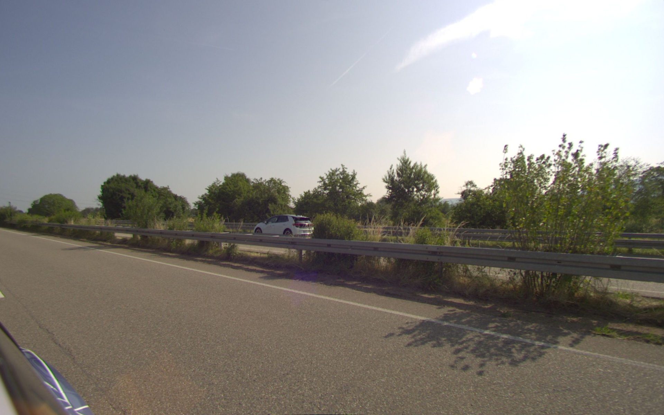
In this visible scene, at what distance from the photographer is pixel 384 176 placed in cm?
4345

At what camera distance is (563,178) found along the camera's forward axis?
5.20 meters

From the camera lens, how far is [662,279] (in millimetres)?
4438

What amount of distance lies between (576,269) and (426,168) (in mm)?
35139

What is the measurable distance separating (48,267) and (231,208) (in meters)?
38.2

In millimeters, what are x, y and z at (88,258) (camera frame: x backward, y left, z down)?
(-11628, 8024, 1693)

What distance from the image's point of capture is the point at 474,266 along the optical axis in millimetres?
6310

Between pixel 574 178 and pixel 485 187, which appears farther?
pixel 485 187

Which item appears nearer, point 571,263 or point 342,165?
point 571,263

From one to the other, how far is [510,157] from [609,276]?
221cm

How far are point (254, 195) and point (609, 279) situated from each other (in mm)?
39777

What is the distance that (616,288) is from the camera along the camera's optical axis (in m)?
4.90

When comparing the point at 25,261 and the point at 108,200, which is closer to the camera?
the point at 25,261

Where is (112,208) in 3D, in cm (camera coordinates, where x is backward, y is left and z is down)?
(-6987, 4332, 38)

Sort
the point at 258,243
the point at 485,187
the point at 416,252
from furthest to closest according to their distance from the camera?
the point at 485,187 > the point at 258,243 > the point at 416,252

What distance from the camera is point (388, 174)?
43.2 m

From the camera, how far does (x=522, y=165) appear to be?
19.4 feet

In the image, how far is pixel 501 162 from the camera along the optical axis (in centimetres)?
603

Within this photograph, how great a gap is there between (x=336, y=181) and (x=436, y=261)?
3348 cm

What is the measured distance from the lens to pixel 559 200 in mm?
5276

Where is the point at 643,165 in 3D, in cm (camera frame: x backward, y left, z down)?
(-5051, -4632, -588)

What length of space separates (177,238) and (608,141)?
1309 cm

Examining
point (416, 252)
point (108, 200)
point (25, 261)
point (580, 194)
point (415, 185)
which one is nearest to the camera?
point (580, 194)
